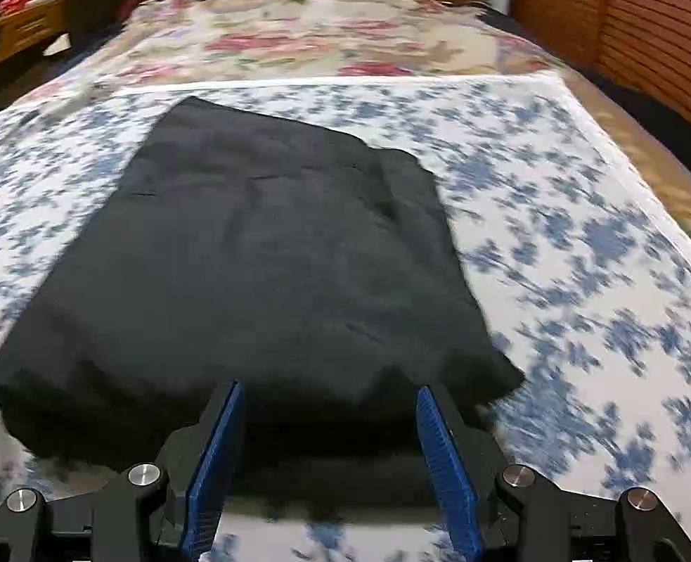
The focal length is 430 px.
[request] What's the 3D distance point (x=498, y=538) to point (x=158, y=489)?
[reply] I get 2.4 inches.
[request] I'm trying to figure out how much farther back point (x=651, y=67) is than point (x=110, y=496). Any idea?
[reply] About 24.7 inches further away.
[request] Of point (x=647, y=56) and point (x=595, y=36), which sits deeper in the scene?
[reply] Point (x=595, y=36), by depth.
